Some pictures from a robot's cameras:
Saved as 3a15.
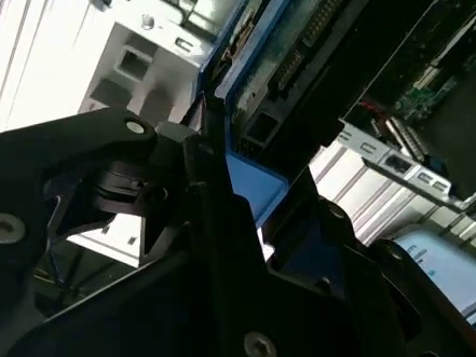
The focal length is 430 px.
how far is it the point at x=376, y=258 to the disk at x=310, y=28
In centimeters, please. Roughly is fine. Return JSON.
{"result_cm": 6}

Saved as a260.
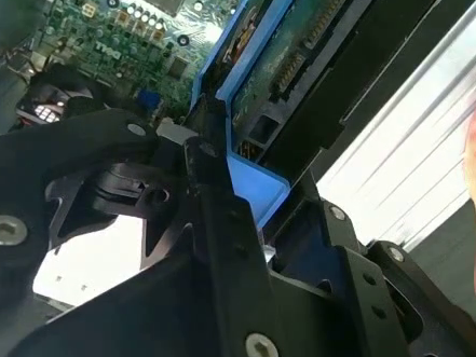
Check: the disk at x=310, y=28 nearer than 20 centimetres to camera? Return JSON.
{"result": true}

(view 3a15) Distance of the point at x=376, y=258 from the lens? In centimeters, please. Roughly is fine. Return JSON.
{"result_cm": 12}

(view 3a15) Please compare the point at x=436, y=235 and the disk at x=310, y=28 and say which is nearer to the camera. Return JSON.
{"result": "disk at x=310, y=28"}

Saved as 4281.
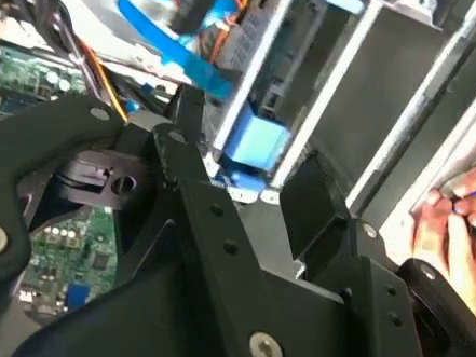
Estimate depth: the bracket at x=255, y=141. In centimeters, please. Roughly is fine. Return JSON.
{"result_cm": 22}

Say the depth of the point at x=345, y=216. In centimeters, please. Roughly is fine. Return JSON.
{"result_cm": 13}

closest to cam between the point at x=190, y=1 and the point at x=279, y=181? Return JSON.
{"result": "point at x=190, y=1"}

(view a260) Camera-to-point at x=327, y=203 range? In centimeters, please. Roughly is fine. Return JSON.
{"result_cm": 13}

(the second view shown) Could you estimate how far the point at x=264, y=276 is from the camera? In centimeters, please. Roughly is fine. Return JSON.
{"result_cm": 8}

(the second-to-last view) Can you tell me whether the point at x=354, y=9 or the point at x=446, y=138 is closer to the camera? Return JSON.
{"result": "point at x=354, y=9"}

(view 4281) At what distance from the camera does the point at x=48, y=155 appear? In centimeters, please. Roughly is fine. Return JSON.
{"result_cm": 8}

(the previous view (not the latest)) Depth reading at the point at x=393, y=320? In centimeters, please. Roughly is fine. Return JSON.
{"result_cm": 9}

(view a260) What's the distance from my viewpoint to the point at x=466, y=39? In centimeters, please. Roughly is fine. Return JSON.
{"result_cm": 44}

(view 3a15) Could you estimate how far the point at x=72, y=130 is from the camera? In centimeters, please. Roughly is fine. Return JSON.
{"result_cm": 9}

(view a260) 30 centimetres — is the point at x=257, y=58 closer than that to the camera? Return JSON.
{"result": true}

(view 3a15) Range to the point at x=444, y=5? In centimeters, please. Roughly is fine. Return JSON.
{"result_cm": 37}

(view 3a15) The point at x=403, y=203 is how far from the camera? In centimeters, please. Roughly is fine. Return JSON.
{"result_cm": 56}

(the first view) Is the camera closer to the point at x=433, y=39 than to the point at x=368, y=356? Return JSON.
{"result": false}

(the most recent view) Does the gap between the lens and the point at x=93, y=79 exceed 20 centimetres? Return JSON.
{"result": true}

